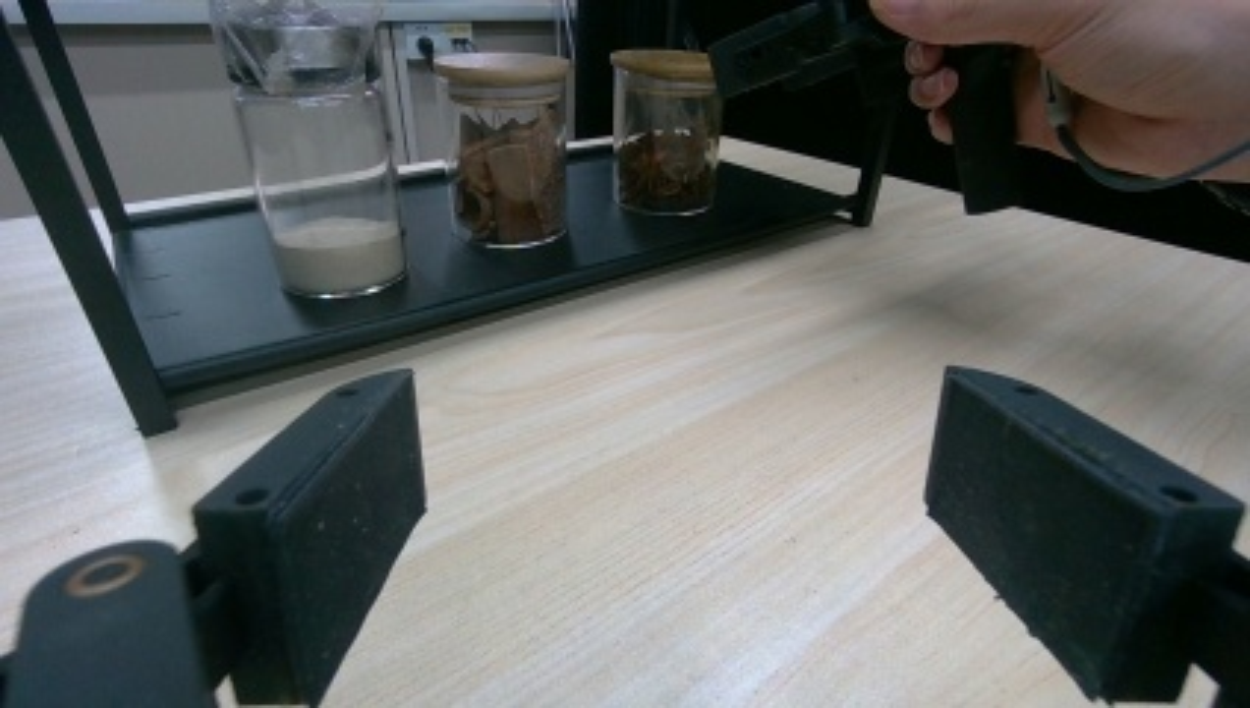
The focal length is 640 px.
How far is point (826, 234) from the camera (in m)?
0.399
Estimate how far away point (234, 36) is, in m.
0.225
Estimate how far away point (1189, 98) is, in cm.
20.7
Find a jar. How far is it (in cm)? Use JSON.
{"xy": [502, 89], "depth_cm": 29.4}
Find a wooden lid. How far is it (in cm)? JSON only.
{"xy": [670, 66], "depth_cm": 34.3}
